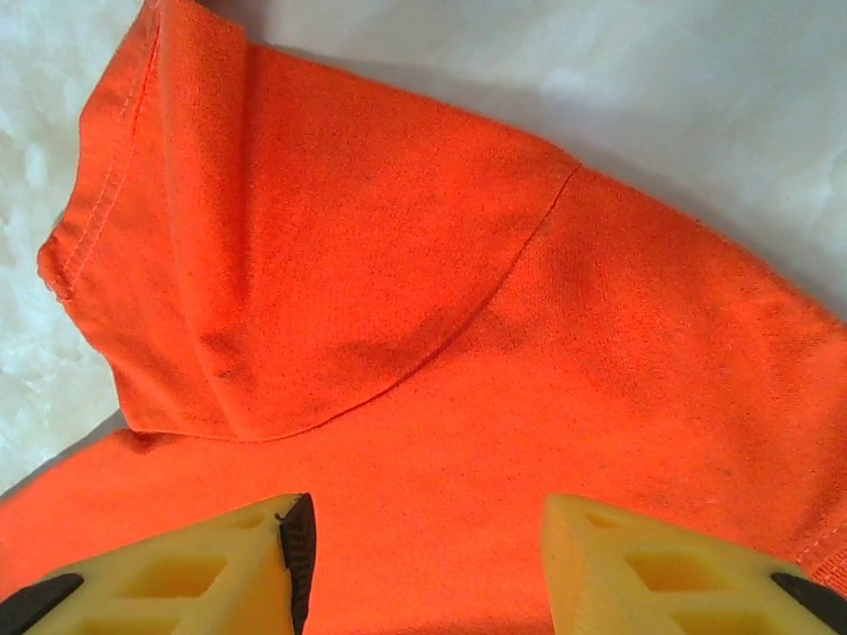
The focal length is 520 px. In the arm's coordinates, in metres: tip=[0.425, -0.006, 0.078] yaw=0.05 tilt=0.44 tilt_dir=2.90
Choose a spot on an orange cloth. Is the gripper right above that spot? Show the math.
Orange cloth: pixel (312, 261)
Where the gripper would land: (517, 379)
Gap right in the image ≈ -0.066 m
Gap up in the image ≈ 0.029 m
Image right, in the arm's axes = (cos(yaw), sin(yaw)) = (cos(0.05), sin(0.05)) = (0.999, 0.050)
Image up, in the arm's axes = (-sin(yaw), cos(yaw)) = (-0.050, 0.999)
Move = gap right × image right + gap up × image up = -0.066 × (0.999, 0.050) + 0.029 × (-0.050, 0.999) = (-0.067, 0.026) m
New position = tip + move = (0.425, -0.006) + (-0.067, 0.026) = (0.358, 0.020) m
Length of the move = √((-0.067)² + 0.026²) = 0.072 m
Lined up (within 0.02 m)? 0.072 ≥ 0.02, so no
